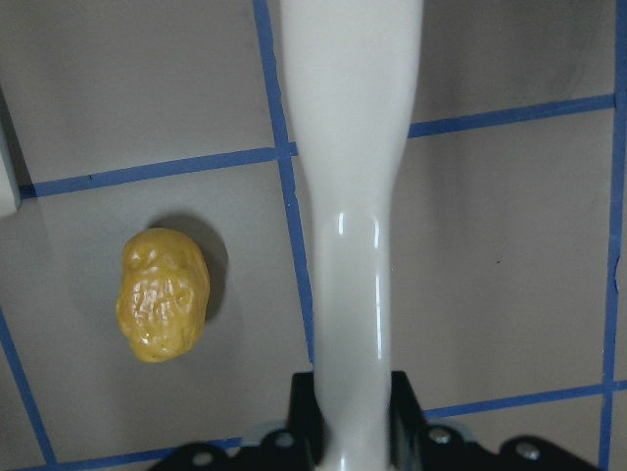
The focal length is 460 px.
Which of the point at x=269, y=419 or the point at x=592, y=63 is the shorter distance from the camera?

the point at x=592, y=63

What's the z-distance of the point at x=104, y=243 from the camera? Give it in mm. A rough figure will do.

roughly 337mm

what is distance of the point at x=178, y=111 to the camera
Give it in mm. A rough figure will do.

roughly 312mm

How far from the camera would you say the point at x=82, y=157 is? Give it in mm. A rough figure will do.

roughly 319mm

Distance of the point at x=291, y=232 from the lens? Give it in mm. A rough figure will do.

roughly 340mm

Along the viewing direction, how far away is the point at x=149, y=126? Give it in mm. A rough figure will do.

roughly 314mm

